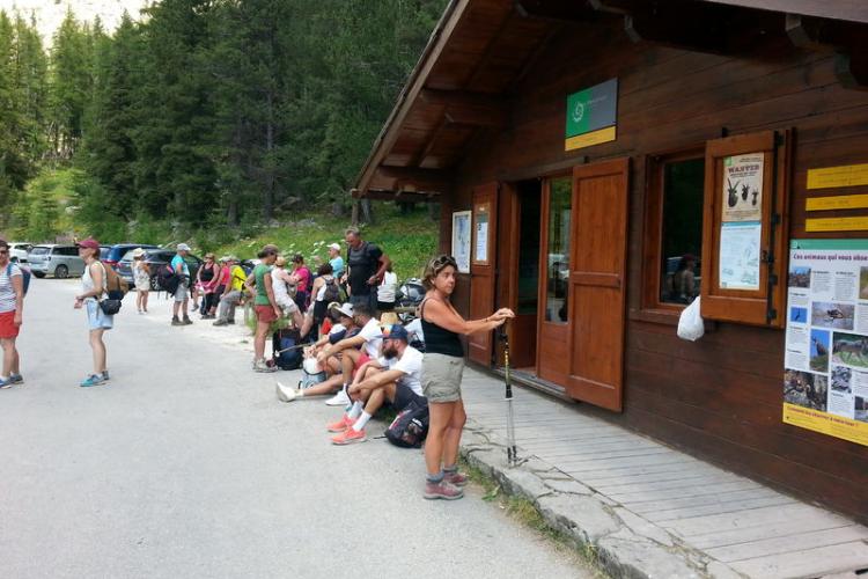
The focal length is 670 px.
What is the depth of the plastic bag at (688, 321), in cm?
518.0
